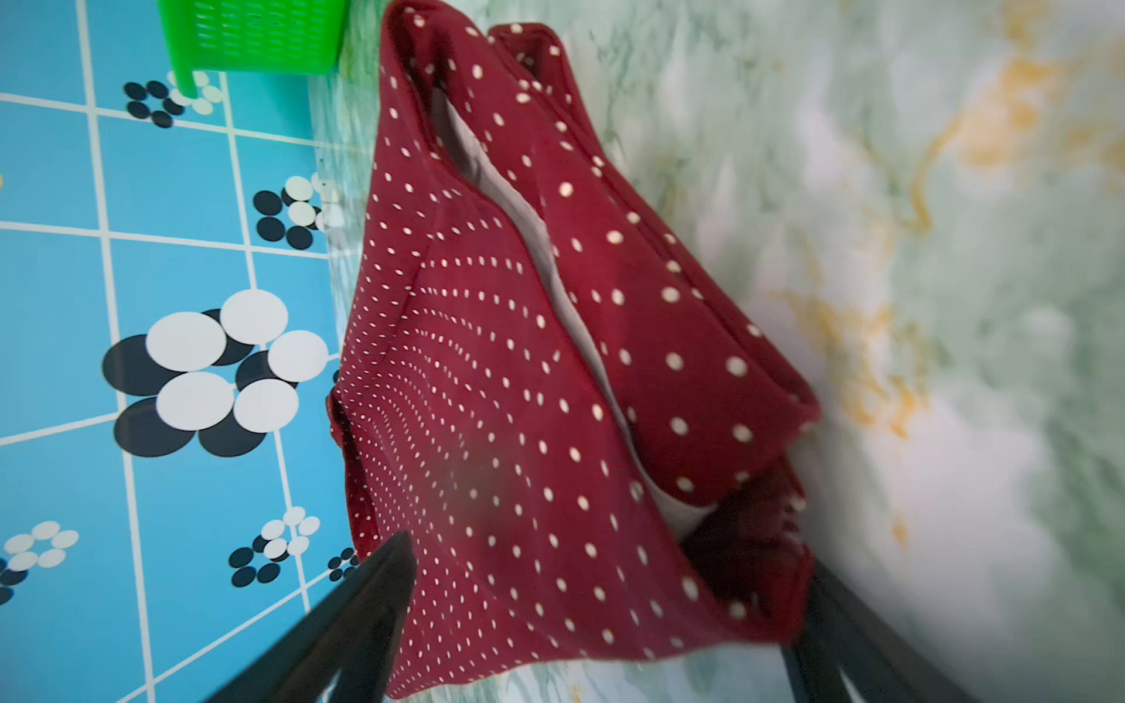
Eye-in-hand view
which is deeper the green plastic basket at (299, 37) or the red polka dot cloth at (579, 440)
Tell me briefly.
The green plastic basket, by depth.
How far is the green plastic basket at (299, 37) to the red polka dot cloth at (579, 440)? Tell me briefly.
37.1 cm or so.
